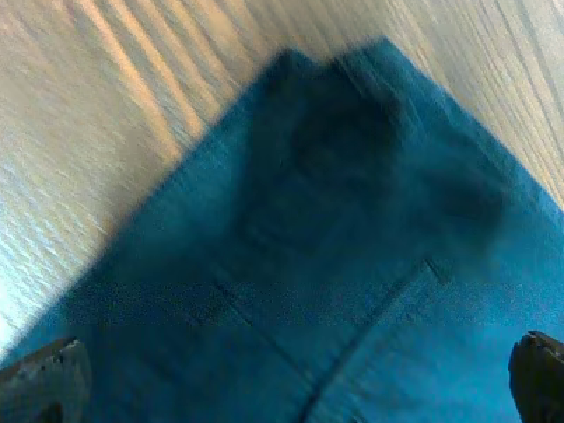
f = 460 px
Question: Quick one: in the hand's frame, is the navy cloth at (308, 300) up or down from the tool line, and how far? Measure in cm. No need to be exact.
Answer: 5 cm down.

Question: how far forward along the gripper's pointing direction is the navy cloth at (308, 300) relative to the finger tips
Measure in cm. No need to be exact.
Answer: Approximately 9 cm.

